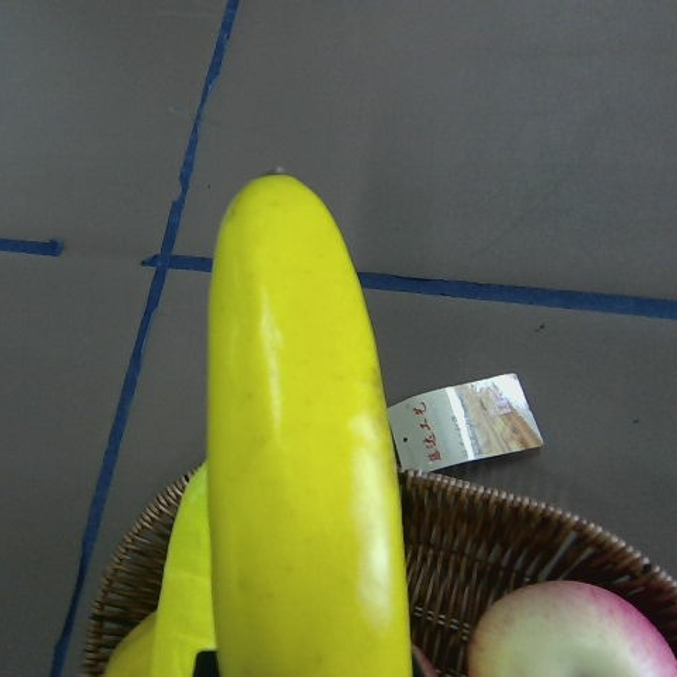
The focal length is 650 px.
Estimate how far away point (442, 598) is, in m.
0.33
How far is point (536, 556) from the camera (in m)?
0.31
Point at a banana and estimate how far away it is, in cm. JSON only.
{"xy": [305, 507], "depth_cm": 10.9}
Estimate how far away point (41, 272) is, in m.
0.49
